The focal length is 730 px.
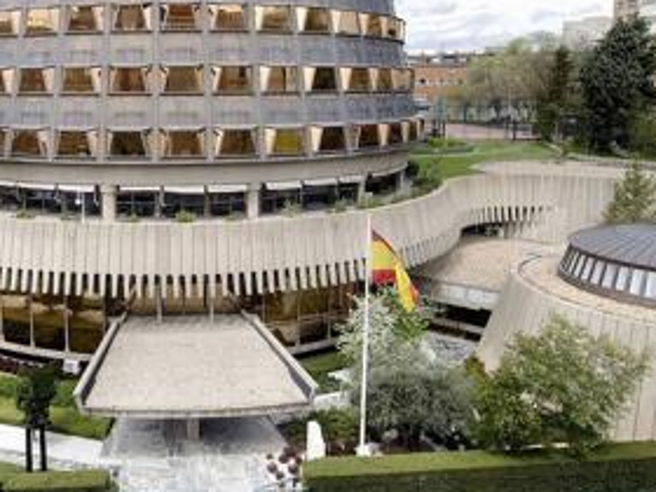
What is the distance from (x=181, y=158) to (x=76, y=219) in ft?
22.0

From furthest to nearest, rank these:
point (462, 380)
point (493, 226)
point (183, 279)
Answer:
1. point (493, 226)
2. point (183, 279)
3. point (462, 380)

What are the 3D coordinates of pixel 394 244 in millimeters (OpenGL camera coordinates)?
(3468, 134, -42111)

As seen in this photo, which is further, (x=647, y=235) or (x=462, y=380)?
(x=647, y=235)

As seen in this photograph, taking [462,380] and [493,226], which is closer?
[462,380]

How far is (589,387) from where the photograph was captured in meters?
25.7

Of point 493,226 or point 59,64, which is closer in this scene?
point 59,64

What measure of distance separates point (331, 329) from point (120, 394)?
15.8 meters

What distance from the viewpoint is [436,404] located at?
1145 inches

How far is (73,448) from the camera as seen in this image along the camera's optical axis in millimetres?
28890

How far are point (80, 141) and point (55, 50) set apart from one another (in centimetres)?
530

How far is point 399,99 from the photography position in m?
47.8

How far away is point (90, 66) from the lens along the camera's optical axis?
1465 inches

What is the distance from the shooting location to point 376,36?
45.4 m

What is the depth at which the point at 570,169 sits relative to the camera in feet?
196

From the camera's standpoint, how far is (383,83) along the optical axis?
4584 cm

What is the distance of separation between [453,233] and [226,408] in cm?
2474

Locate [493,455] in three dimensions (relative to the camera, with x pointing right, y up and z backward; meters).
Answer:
(5.15, -6.76, -25.92)

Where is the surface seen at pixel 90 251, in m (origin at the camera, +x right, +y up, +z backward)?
(-11.67, -0.32, -34.83)

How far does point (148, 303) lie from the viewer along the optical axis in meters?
36.8

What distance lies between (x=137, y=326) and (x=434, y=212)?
64.5 ft

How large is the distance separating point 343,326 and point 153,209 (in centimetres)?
1182

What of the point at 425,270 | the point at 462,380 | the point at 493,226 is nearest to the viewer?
the point at 462,380
